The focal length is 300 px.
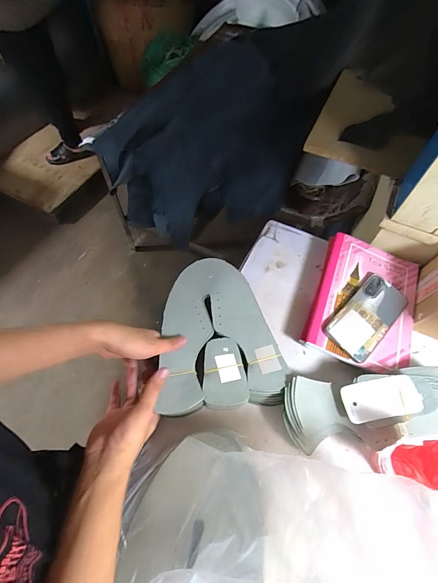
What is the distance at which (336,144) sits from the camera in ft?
2.053

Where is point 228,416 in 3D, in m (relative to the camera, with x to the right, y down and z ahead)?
(0.014, 0.200, 0.498)

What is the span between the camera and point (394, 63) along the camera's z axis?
76.4 cm

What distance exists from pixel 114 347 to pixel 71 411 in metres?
1.187

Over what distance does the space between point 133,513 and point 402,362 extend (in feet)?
1.516

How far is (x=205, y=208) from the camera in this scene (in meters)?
1.111

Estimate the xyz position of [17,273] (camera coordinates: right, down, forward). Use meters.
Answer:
(-1.179, -0.107, 1.763)

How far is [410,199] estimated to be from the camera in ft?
1.671

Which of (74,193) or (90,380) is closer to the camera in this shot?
(90,380)

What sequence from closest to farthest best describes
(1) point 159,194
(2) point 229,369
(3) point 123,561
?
1. (3) point 123,561
2. (2) point 229,369
3. (1) point 159,194

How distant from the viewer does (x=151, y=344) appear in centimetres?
44.6

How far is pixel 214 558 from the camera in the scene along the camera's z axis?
303 mm

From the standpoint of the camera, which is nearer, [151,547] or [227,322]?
[151,547]

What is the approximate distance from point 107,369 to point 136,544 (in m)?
1.138

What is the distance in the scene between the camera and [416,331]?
1.875 feet

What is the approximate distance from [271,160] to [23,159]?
71.09 inches

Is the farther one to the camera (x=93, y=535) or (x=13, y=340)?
(x=13, y=340)

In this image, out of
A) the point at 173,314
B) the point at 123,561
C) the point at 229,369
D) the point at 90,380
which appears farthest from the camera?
the point at 90,380

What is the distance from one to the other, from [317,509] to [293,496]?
3.1 cm

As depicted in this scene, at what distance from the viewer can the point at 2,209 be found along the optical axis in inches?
74.32

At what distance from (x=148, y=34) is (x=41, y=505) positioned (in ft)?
9.070

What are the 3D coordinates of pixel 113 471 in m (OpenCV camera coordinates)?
(-0.122, 0.207, 0.357)

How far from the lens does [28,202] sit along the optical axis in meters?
1.888
